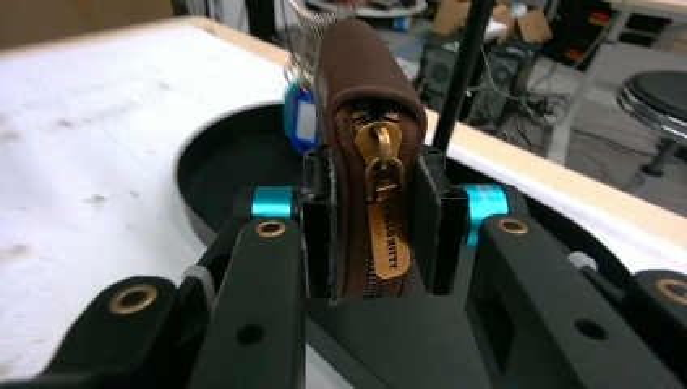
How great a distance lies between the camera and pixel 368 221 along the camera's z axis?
0.335ft

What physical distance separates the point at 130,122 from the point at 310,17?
20.1 centimetres

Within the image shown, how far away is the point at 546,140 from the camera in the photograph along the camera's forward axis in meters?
1.498

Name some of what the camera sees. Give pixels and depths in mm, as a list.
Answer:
- brown pouch (365,122): 95 mm

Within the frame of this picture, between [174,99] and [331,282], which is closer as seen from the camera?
[331,282]

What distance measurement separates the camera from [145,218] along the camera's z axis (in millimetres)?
231

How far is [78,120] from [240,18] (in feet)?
3.453

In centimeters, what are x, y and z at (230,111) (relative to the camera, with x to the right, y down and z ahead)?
(-10.9, -8.0, 34.0)

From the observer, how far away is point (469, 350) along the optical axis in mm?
176

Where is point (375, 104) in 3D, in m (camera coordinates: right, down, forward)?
(0.009, -0.024, 0.096)

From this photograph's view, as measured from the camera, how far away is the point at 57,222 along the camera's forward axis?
0.733ft

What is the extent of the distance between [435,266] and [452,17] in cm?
235.3

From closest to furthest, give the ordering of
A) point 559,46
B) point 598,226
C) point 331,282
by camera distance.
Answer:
point 331,282
point 598,226
point 559,46

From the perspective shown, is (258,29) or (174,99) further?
(258,29)

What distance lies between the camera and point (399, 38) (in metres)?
2.378

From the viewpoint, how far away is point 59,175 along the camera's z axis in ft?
0.839

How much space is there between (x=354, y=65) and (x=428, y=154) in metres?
0.035

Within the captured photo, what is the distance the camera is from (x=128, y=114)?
0.326 meters
